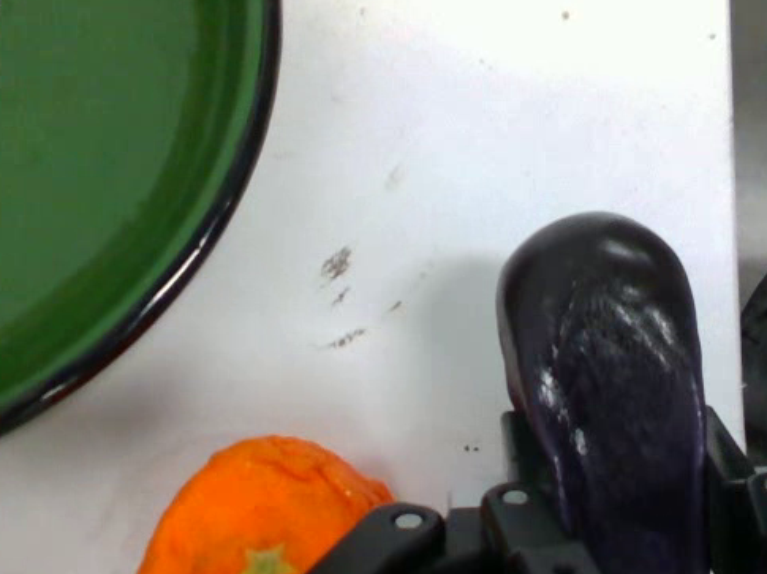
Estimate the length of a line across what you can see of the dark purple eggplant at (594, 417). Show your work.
True span ≈ 3.2 cm
Edges: (532, 427), (703, 402)
Span in the image = √((703 − 532)² + (427 − 402)²) = 173 px
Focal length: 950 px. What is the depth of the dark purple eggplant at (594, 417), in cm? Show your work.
Distance = focal length × true span ÷ span in the image = 950 × 3.2 ÷ 173 = 17.6 cm
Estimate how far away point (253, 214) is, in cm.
24.6
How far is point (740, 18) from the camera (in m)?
0.90
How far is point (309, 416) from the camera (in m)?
0.24
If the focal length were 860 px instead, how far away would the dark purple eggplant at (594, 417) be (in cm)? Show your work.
Distance = focal length × true span ÷ span in the image = 860 × 3.2 ÷ 173 = 15.9 cm
